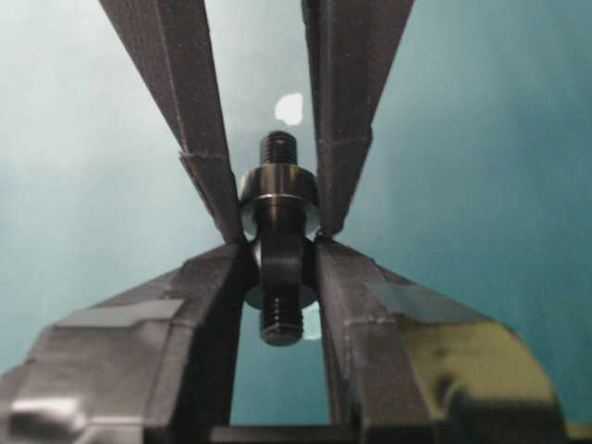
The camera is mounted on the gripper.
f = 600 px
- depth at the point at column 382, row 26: 4.2 in
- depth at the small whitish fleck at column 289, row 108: 10.7 in
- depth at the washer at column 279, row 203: 6.1 in
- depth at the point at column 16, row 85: 11.8 in
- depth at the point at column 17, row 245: 9.9 in
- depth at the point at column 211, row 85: 4.0 in
